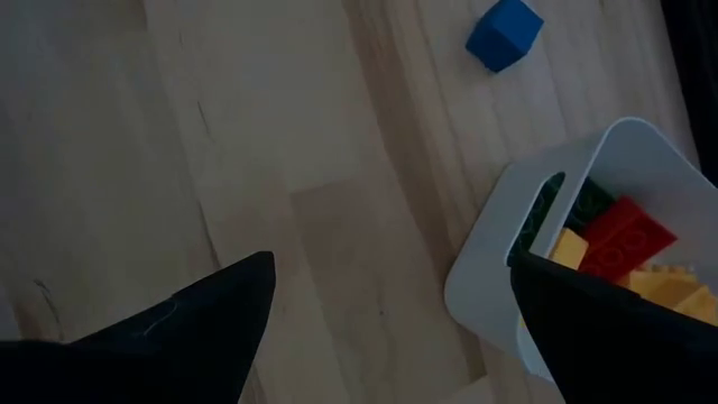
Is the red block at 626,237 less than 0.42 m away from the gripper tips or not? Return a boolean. true
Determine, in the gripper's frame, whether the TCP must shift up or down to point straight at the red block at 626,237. down
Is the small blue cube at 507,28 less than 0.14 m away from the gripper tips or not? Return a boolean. false
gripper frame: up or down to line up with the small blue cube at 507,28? up
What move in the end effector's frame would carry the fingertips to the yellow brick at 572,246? right by 0.116 m; down by 0.045 m; forward by 0.101 m
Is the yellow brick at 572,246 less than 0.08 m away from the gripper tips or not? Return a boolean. false
